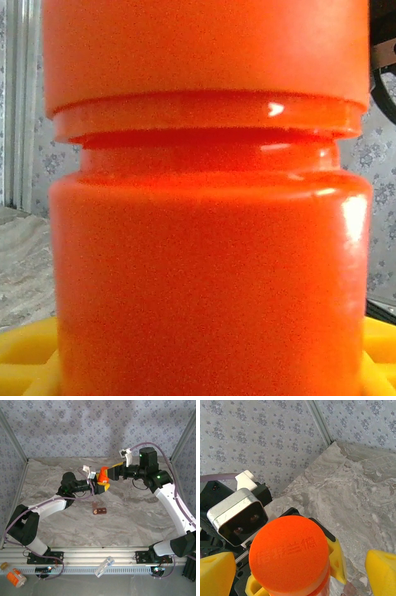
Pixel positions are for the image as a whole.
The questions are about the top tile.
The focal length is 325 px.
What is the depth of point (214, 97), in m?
0.04
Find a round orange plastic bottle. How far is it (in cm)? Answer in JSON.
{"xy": [210, 248], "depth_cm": 4.6}
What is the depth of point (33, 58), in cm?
64.2
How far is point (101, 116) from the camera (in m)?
0.05
